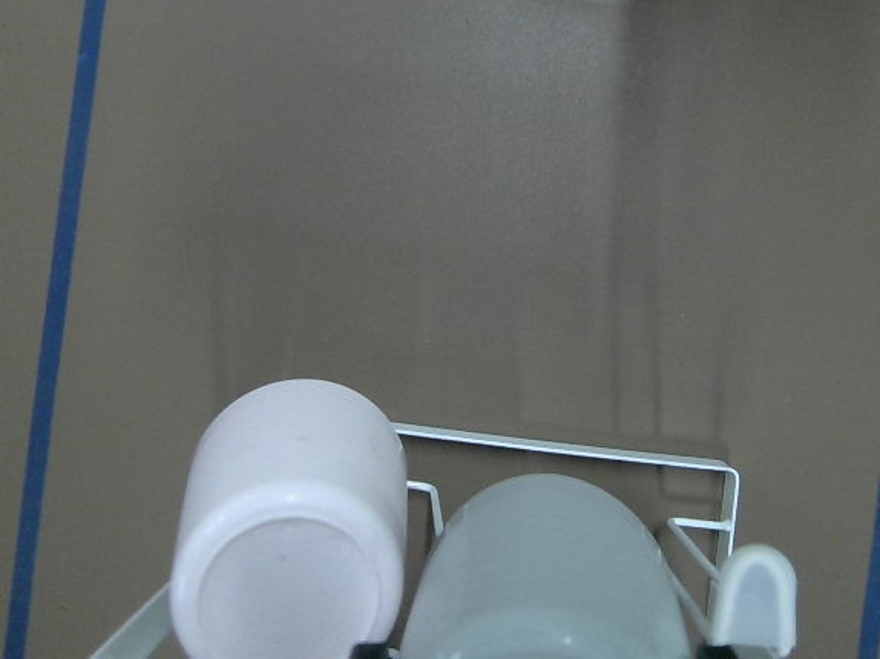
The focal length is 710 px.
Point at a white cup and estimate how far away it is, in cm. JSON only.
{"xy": [292, 527], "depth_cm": 17.5}
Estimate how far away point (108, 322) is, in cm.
33.2
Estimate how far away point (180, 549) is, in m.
0.175
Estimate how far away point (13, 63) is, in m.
0.332
